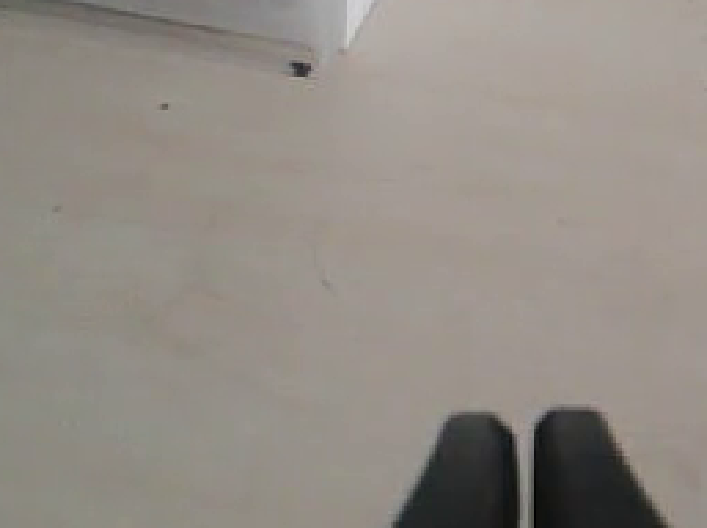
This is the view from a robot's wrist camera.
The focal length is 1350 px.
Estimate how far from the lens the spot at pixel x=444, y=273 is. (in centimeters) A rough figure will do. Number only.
41
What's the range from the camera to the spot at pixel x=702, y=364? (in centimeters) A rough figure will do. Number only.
38
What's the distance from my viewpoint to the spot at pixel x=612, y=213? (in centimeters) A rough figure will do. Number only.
43
